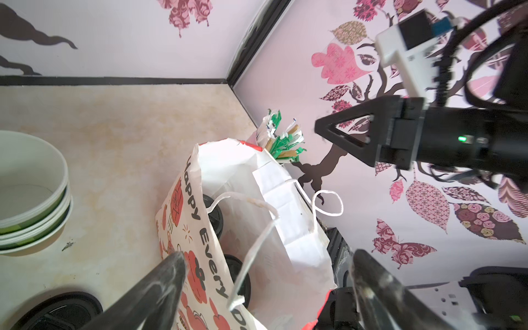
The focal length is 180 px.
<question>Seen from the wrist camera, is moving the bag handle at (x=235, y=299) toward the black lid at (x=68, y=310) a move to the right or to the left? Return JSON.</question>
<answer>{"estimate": "left"}</answer>
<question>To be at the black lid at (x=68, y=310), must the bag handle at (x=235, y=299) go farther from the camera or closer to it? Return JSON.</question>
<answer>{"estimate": "farther"}</answer>
